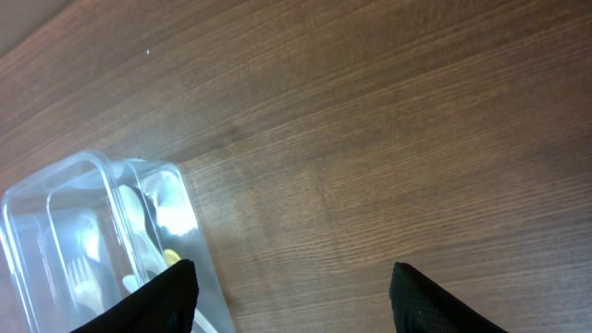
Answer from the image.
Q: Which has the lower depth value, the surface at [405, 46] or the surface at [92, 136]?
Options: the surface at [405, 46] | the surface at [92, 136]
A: the surface at [405, 46]
